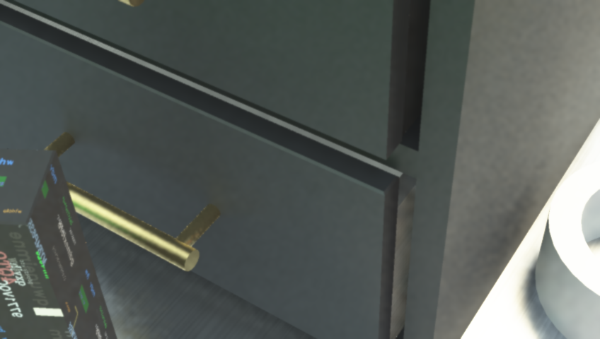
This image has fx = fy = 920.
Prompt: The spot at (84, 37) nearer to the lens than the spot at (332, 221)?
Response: no

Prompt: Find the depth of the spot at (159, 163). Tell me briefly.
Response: 17.5 inches or so.

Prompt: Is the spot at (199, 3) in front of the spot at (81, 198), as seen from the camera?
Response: yes

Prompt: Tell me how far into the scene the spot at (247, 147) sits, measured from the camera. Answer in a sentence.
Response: It's 15.5 inches away.

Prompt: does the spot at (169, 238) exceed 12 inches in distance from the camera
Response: yes

